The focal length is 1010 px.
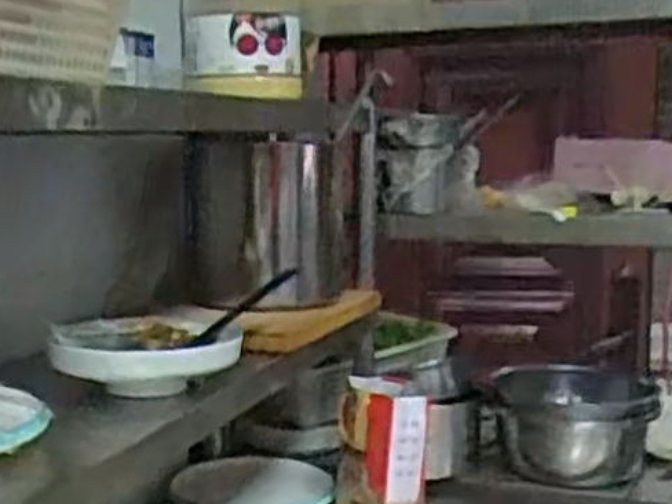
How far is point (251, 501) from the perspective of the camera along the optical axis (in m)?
1.614

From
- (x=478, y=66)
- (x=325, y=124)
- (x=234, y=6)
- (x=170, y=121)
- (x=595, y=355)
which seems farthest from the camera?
(x=595, y=355)

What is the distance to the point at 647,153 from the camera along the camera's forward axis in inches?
63.55

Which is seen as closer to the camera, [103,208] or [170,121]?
[170,121]

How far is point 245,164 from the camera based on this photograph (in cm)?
131.2

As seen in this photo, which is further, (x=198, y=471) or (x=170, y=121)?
(x=198, y=471)

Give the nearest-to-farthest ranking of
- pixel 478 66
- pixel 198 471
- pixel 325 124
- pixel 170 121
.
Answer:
pixel 170 121, pixel 325 124, pixel 198 471, pixel 478 66

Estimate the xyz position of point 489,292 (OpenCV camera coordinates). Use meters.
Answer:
(0.386, 0.103, 2.598)

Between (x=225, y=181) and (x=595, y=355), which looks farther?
(x=595, y=355)

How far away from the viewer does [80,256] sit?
1.352m

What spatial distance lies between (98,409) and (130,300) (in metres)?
0.433

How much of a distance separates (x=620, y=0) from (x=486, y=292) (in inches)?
49.35

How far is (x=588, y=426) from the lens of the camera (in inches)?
59.78

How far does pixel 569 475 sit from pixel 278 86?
76.9 centimetres

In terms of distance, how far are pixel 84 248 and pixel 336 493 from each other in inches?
19.92

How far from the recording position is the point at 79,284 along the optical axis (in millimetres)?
1376

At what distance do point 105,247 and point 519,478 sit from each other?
0.730 m

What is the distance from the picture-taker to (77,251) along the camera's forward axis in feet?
4.411

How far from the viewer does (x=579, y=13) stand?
1.465m

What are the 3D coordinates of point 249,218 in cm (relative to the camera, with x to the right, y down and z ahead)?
(-12.1, -4.7, 140.6)

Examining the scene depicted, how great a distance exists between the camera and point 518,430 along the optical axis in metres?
1.520

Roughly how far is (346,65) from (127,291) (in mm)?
1094

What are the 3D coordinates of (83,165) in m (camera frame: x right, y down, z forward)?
(-0.322, -0.110, 1.261)
